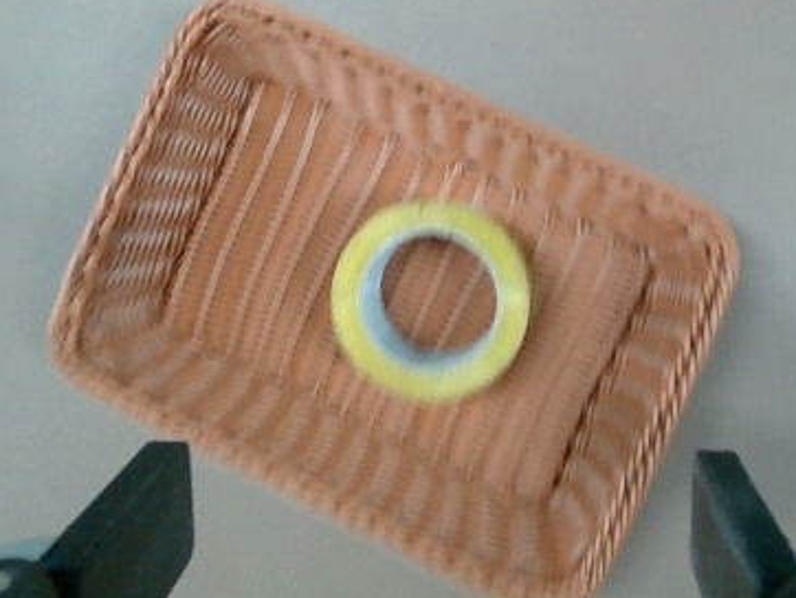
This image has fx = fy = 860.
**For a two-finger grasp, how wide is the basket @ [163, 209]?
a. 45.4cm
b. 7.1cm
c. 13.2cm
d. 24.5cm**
d

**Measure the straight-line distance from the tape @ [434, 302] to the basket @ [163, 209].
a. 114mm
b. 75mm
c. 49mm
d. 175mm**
d

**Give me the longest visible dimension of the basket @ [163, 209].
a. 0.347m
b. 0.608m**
a

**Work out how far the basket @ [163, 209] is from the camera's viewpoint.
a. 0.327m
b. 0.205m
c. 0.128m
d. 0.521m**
d

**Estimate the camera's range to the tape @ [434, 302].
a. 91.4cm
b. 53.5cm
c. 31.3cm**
b

